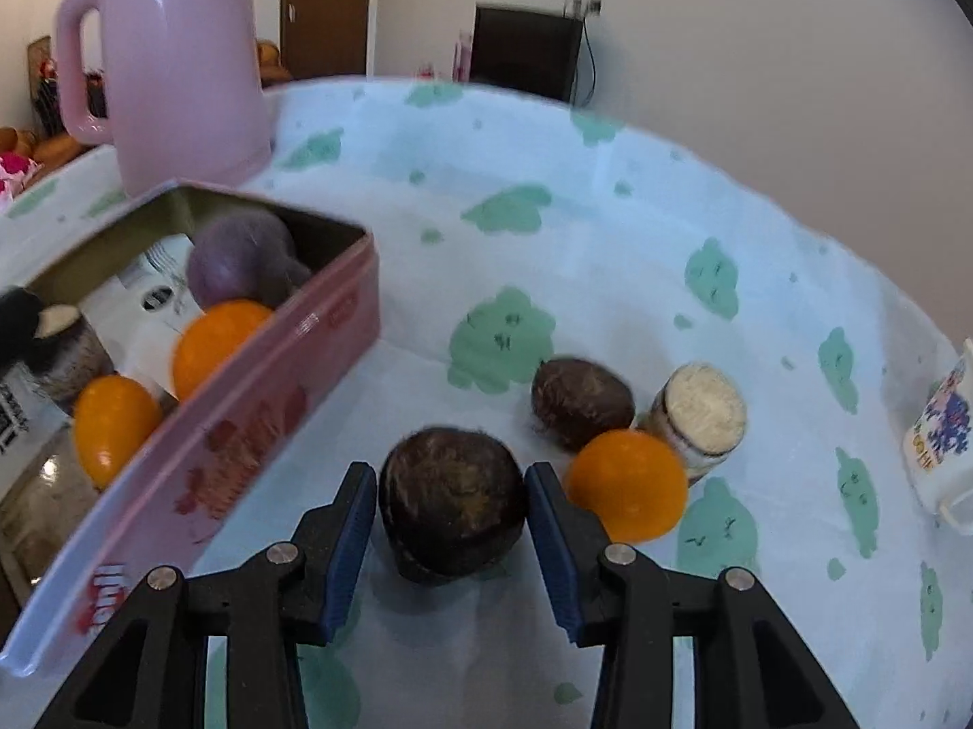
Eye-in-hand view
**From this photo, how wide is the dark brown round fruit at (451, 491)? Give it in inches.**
Something like 1.5 in.

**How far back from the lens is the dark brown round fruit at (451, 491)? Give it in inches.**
4.0 in or so.

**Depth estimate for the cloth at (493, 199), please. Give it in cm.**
The camera is 26.8 cm from the cloth at (493, 199).

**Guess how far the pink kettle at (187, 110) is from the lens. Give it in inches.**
Approximately 8.4 in.

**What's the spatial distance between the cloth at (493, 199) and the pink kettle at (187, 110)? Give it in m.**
That's roughly 0.234 m.

